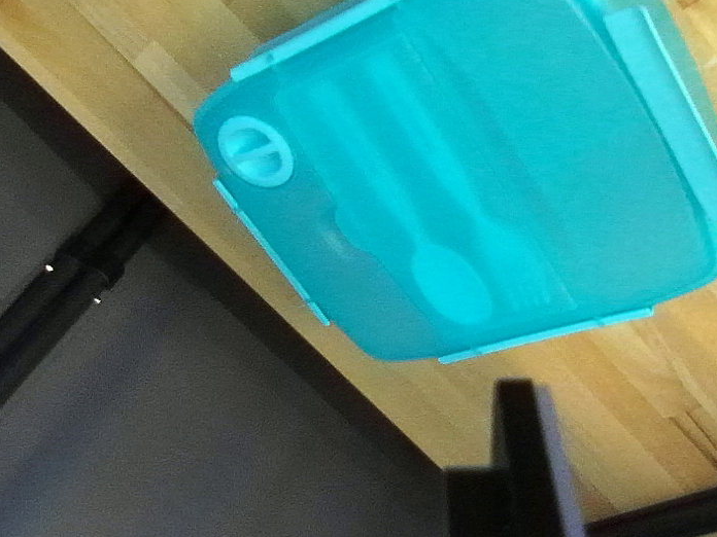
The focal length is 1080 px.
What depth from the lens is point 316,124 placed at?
51.4 cm

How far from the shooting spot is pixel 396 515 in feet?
2.959

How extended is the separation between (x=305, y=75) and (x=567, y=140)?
12.1cm

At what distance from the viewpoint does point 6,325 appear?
2.520ft

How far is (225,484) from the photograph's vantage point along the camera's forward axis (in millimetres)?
824

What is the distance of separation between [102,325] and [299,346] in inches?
6.15

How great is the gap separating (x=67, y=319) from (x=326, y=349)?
0.620 ft

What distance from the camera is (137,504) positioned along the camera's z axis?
2.555 ft

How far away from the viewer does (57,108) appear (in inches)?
32.63

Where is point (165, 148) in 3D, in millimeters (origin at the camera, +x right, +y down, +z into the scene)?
(-120, -74, 689)

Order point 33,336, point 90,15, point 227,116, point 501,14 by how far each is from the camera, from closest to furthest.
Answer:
point 501,14, point 227,116, point 90,15, point 33,336

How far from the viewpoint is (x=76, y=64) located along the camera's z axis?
672 mm

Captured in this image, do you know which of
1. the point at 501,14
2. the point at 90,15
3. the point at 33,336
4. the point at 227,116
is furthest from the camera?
the point at 33,336

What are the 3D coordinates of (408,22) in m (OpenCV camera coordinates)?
(0.021, -0.102, 0.457)

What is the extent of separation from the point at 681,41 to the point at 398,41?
0.455ft

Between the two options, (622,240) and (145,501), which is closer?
(622,240)

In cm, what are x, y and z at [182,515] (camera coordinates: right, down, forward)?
(-12.9, 18.4, 79.6)

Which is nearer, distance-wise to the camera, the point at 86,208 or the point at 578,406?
the point at 578,406

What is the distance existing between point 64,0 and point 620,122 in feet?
1.146

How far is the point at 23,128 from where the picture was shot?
2.796 ft

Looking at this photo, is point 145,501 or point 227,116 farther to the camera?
point 145,501

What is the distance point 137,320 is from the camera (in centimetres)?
83.5
